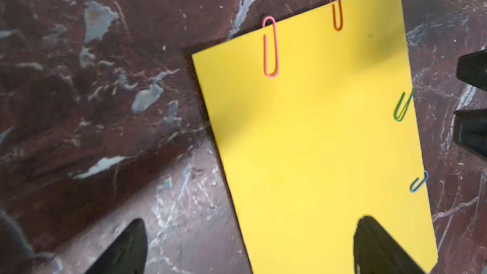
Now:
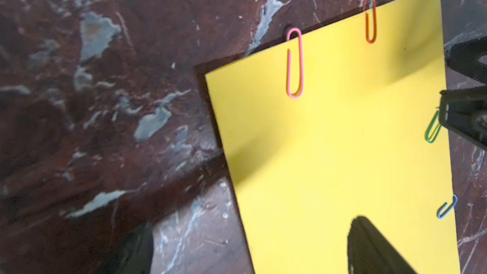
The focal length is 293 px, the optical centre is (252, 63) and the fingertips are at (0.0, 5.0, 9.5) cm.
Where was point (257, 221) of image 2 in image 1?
[243, 188]
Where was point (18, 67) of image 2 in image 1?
[32, 47]
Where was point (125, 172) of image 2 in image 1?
[124, 140]
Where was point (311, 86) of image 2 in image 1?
[286, 68]
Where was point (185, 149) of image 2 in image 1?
[176, 121]
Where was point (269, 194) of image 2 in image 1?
[254, 165]
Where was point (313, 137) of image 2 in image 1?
[290, 114]
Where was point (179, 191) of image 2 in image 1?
[171, 158]
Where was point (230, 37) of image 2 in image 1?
[212, 23]
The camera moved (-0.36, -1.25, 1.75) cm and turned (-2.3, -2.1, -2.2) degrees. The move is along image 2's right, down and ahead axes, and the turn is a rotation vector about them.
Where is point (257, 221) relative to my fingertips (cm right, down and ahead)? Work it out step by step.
In image 1: (243, 188)
Lens distortion: small
Corrected for the turn = (243, 188) rotated by (2.3, 2.1, 2.2) degrees = (249, 174)
Shift in y = 174 - 221 = -47 px
Pixels from centre = 174 - 63 = 111 px
Depth = (focal length * move down - pixels from centre * move ahead) / shift = (293 * (-1.25) - 111 * 1.75) / (-47) = (-366.25 - 194.25) / (-47) = -560.5 / (-47) = 11.9 cm
Right of the camera ≈ 0.2 cm
Down from the camera ≈ 6.0 cm
Offset = (right, down, depth) - fingertips = (0.2, 6.0, 11.9) - (0.0, 5.0, 9.5) = (0.2, 1.0, 2.4) cm
Is that point where the fingertips would close? no
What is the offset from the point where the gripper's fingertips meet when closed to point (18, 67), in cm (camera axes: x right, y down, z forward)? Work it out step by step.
In image 1: (32, 47)
Lens distortion: small
Corrected for the turn = (32, 47) rotated by (2.3, 2.1, 2.2) degrees = (49, 28)
Shift in y = 28 - 67 = -39 px
Pixels from centre = 28 - 63 = -35 px
Depth = (focal length * move down - pixels from centre * move ahead) / shift = (293 * (-1.25) - (-35) * 1.75) / (-39) = (-366.25 - (-61.25)) / (-39) = -305 / (-39) = 7.8 cm
Right of the camera = (x - centre x) * depth / focal length = (18 - 252) * 7.8 / 293 = -6.2 cm
Down from the camera = (y - centre y) * depth / focal length = (67 - 63) * 7.8 / 293 = 0.1 cm
Offset = (right, down, depth) - fingertips = (-6.2, 0.1, 7.8) - (0.0, 5.0, 9.5) = (-6.2, -4.9, -1.7) cm
Is that point where the fingertips would close? no
